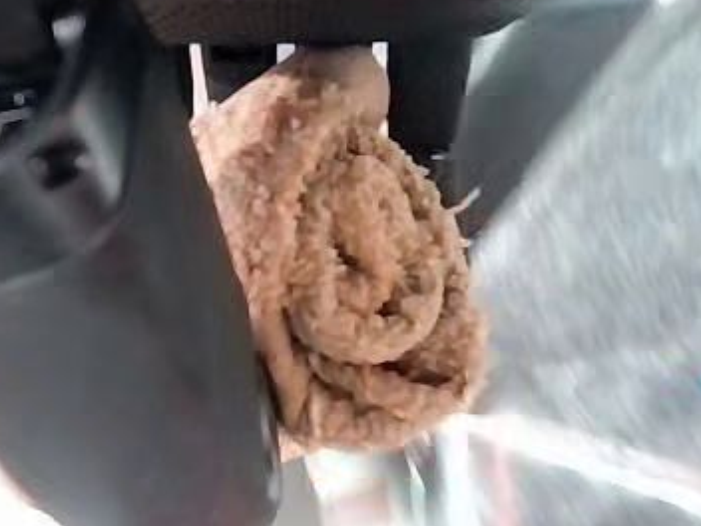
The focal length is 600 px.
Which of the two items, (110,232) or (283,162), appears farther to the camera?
(283,162)

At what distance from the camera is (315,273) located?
0.089 meters

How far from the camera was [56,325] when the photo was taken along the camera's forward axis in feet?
0.200

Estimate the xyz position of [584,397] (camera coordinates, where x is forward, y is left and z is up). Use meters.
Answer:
(0.649, -0.228, -0.131)

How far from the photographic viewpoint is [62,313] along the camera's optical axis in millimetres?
60

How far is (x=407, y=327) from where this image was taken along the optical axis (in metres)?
0.093

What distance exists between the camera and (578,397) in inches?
25.73

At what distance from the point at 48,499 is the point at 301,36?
0.244 feet

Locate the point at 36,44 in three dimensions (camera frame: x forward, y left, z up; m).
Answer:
(0.050, 0.029, 0.020)

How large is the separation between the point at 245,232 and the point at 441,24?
0.040m

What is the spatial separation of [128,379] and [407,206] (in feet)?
0.166

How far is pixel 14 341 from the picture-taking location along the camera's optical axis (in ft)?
0.200

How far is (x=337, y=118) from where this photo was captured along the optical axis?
0.094m

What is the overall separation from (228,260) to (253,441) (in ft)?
0.097

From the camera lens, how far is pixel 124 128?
0.056 metres

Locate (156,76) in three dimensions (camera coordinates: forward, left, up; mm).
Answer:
(62, 21, 20)

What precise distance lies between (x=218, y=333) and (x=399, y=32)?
0.049m

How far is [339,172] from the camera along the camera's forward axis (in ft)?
0.309

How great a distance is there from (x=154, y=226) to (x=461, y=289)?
55 millimetres

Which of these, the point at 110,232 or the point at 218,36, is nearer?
the point at 110,232
